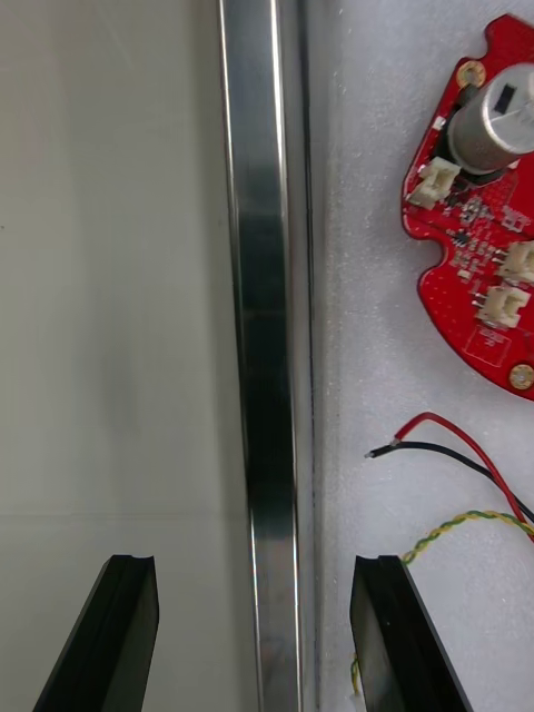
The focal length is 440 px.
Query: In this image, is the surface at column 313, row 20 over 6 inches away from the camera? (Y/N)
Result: N
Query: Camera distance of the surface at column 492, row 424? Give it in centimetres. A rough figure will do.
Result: 12 centimetres
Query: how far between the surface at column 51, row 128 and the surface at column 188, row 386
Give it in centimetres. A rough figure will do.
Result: 7 centimetres
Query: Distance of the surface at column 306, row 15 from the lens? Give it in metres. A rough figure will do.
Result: 0.10 metres
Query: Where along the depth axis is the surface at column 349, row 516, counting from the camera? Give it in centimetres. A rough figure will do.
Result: 13 centimetres
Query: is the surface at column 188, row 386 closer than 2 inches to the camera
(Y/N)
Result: N
